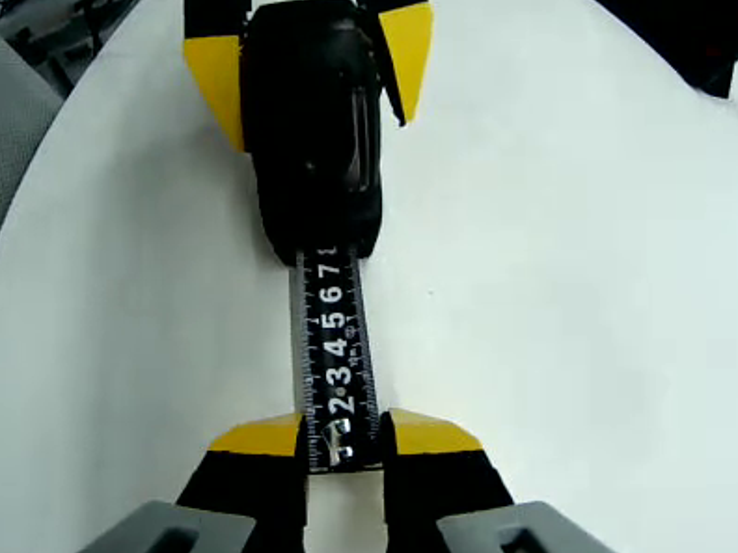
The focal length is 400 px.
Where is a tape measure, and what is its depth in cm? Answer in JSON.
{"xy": [341, 416], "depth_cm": 11.5}
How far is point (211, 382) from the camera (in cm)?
13.2
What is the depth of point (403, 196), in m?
0.178
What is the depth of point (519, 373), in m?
0.129
